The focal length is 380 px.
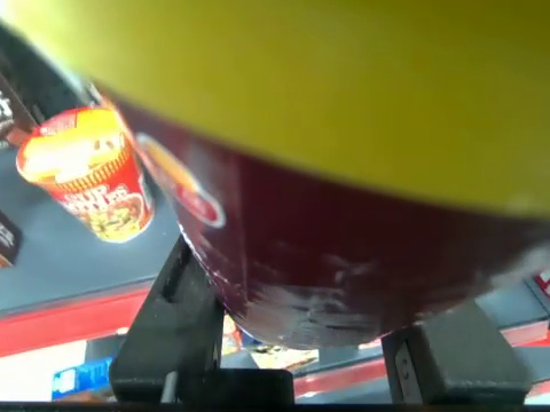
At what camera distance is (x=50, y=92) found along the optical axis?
1.523 feet

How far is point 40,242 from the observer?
361 millimetres

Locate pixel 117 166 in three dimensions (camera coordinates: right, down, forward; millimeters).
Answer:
(-123, -31, 288)

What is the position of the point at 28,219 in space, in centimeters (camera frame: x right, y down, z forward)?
(-25.9, 1.4, 38.1)

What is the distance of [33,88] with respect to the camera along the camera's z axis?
1.488 feet

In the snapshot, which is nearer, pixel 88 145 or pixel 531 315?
pixel 88 145

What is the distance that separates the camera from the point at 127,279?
0.33m

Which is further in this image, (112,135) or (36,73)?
(36,73)

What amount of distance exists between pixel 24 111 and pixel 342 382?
645mm

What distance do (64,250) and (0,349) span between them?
10.2 cm

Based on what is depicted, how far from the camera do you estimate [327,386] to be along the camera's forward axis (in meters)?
0.67

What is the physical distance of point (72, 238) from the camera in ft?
1.19

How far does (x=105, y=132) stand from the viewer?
29.0 centimetres

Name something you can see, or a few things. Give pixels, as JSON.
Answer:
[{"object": "dark red chips can", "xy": [358, 218]}]

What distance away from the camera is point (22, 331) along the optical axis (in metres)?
0.32

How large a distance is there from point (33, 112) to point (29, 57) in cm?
6.4

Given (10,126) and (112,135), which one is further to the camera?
(10,126)

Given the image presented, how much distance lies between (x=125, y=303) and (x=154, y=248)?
55mm
